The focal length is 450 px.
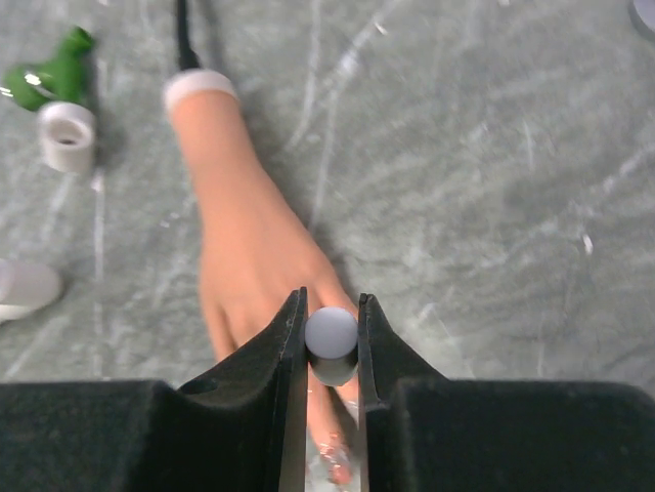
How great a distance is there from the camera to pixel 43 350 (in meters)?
0.369

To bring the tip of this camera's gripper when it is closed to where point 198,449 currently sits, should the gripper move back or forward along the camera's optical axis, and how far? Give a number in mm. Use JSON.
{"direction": "back", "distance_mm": 102}

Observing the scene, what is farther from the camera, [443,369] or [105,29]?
[105,29]

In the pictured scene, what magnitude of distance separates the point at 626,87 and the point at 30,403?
270 millimetres

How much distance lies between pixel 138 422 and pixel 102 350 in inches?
13.68

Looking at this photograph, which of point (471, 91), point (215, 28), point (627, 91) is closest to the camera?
point (627, 91)

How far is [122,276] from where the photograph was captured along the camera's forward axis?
1.139 ft

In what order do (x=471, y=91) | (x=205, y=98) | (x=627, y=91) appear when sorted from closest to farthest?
(x=627, y=91) < (x=471, y=91) < (x=205, y=98)

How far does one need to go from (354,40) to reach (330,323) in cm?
23.7

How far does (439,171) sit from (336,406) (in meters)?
0.142

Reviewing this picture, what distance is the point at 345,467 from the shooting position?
226 millimetres

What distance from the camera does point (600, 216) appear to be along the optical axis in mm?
211

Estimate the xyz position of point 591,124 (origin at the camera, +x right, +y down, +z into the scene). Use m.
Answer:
(0.137, -0.063, 0.221)

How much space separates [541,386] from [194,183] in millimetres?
272

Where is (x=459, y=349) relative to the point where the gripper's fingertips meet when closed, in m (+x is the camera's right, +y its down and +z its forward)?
(0.066, 0.036, 0.079)

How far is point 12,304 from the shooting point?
347 mm

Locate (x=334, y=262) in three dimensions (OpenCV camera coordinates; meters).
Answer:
(0.004, 0.010, 0.270)

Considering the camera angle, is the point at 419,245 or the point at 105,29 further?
the point at 105,29

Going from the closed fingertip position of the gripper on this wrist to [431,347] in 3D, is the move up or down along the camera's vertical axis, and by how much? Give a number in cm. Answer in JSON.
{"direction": "down", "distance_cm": 3.6}

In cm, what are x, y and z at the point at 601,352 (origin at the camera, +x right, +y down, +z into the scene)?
(12.8, 5.0, 19.9)

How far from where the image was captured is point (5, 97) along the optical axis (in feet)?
1.565

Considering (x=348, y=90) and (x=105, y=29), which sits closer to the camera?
(x=348, y=90)

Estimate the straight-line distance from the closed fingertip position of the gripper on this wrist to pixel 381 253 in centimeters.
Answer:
11.3

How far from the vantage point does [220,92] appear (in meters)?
0.294

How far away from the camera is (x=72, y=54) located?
1.342 feet

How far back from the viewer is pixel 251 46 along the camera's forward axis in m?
0.339

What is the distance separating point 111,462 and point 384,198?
241mm
